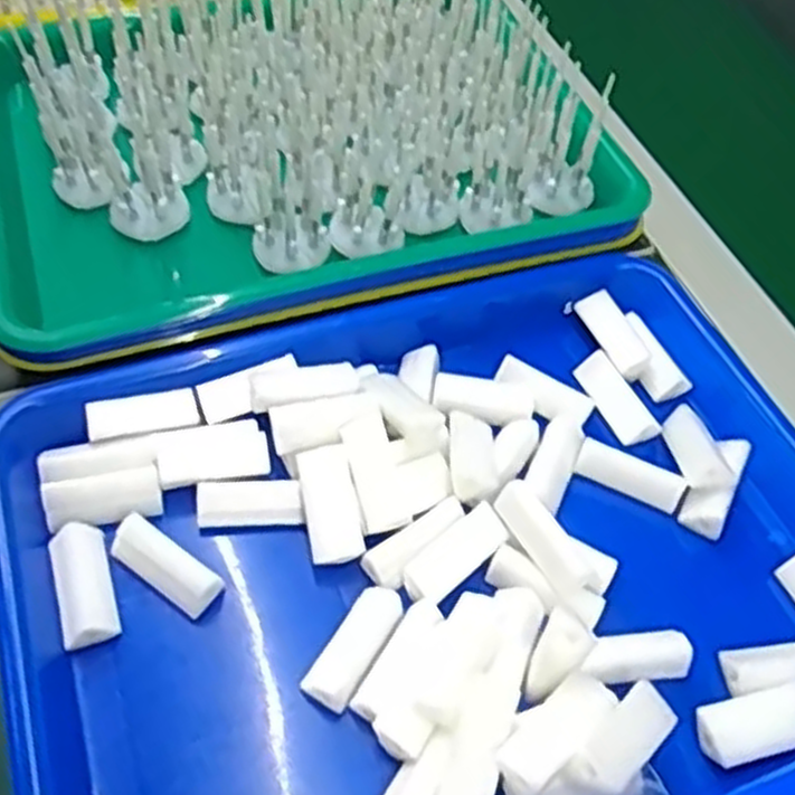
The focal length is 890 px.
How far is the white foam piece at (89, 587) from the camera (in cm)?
34.2
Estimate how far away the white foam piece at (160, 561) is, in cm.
34.9
